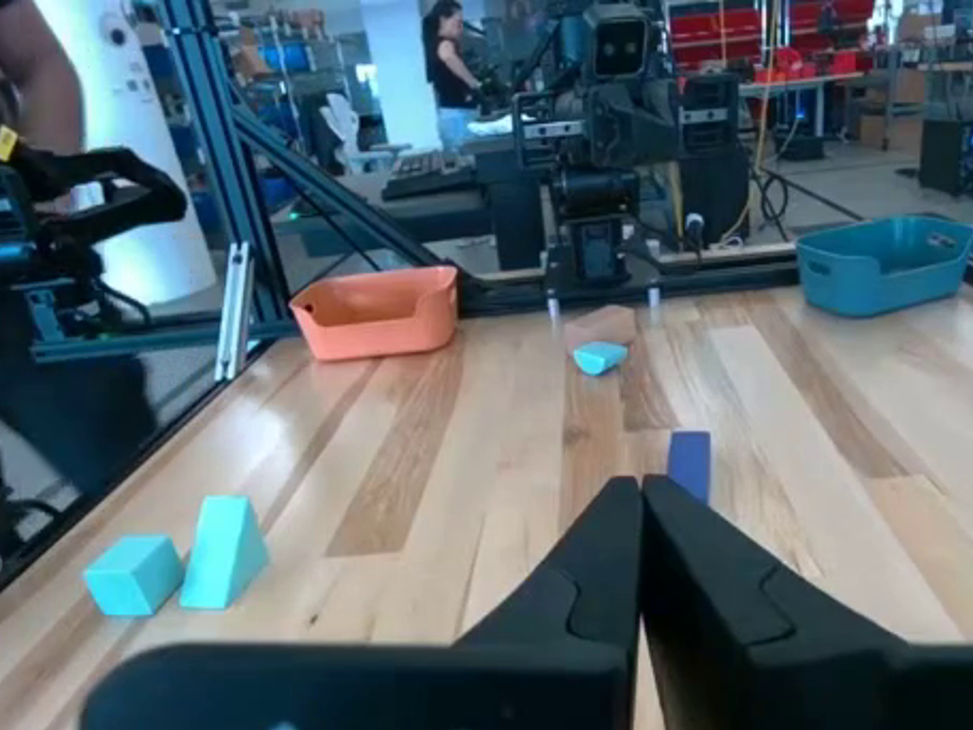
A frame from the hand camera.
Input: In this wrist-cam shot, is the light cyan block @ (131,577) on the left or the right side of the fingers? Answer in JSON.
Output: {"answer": "left"}
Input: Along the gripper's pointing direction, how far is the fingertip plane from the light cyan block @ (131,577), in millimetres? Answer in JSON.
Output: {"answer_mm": 196}
